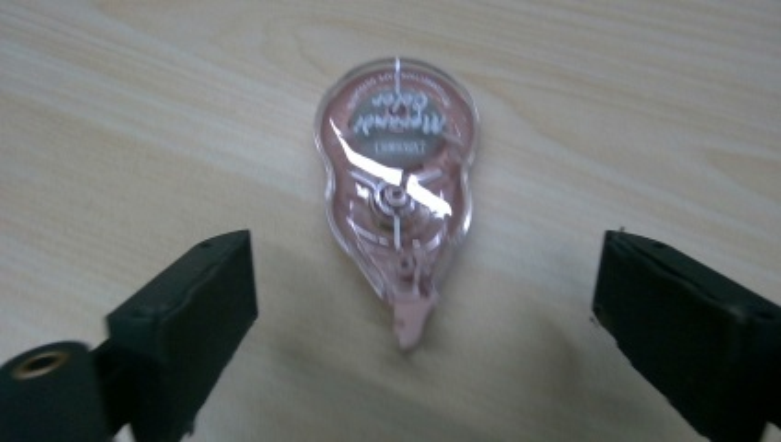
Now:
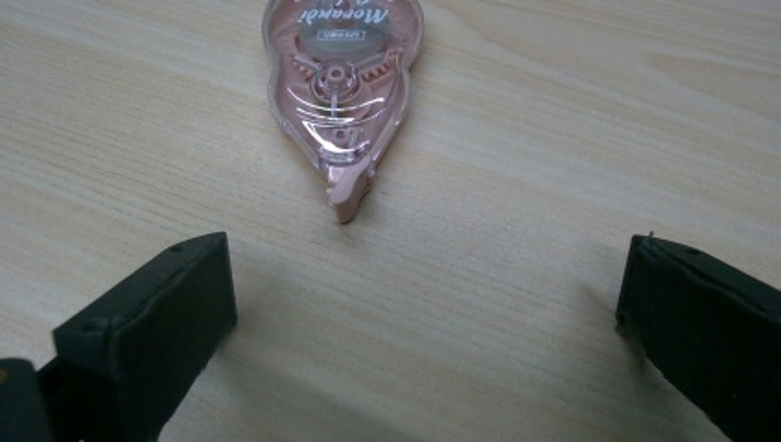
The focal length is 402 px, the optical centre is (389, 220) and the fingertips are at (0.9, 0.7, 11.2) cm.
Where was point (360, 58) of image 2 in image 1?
[419, 172]
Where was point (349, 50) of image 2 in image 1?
[408, 165]
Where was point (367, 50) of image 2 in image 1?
[426, 163]
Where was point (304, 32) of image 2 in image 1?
[361, 143]
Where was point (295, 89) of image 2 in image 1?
[353, 204]
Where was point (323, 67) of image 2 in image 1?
[383, 186]
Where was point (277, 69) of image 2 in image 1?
[334, 182]
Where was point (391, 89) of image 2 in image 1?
[451, 202]
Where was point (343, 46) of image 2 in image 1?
[402, 161]
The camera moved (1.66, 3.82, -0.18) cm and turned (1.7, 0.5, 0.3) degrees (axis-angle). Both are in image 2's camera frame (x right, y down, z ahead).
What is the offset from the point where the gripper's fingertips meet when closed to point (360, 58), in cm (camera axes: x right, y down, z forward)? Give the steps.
Same point in image 1: (419, 172)
Lens distortion: small
With the camera's turn undone = (419, 172) rotated by (-1.7, -0.5, -0.3) degrees = (415, 184)
Disparity in y = 184 - 58 = 126 px
Pixels from centre = 184 - 220 = -36 px
Depth = (focal length * move down - pixels from centre * move ahead) / disparity = (402 * 3.82 - (-36) * (-0.18)) / 126 = (1535.64 - 6.48) / 126 = 1529.16 / 126 = 12.1 cm
Right of the camera = (x - centre x) * depth / focal length = (360 - 389) * 12.1 / 402 = -0.9 cm
Down from the camera = (y - centre y) * depth / focal length = (58 - 220) * 12.1 / 402 = -4.9 cm
From the fingertips = (right, down, depth) - fingertips = (-0.9, -4.9, 12.1) - (0.9, 0.7, 11.2) = (-1.8, -5.6, 0.9) cm
Between the fingers? no
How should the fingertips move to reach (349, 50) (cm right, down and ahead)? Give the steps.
Same point in image 1: (408, 165)
Lens distortion: small
With the camera's turn undone = (408, 165) rotated by (-1.7, -0.5, -0.3) degrees = (404, 177)
Disparity in y = 177 - 50 = 127 px
Pixels from centre = 177 - 220 = -43 px
Depth = (focal length * move down - pixels from centre * move ahead) / disparity = (402 * 3.82 - (-43) * (-0.18)) / 127 = (1535.64 - 7.74) / 127 = 1527.9 / 127 = 12.0 cm
Right of the camera = (x - centre x) * depth / focal length = (349 - 389) * 12.0 / 402 = -1.2 cm
Down from the camera = (y - centre y) * depth / focal length = (50 - 220) * 12.0 / 402 = -5.1 cm
From the fingertips = (right, down, depth) - fingertips = (-1.2, -5.1, 12.0) - (0.9, 0.7, 11.2) = (-2.1, -5.8, 0.8) cm
Between the fingers? no
